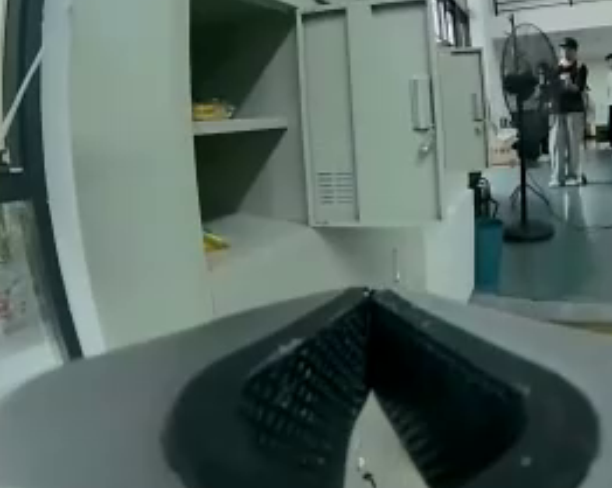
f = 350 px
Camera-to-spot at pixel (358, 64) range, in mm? 547
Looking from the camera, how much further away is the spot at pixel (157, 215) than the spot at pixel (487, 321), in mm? 402
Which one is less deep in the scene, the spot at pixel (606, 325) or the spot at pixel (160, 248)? spot at pixel (160, 248)
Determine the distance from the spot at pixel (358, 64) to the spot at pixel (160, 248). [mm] 435
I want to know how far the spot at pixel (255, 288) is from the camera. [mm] 577
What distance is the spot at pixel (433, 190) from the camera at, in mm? 584
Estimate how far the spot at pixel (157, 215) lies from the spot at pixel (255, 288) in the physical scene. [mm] 185
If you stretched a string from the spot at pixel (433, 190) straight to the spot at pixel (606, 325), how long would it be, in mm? 1274
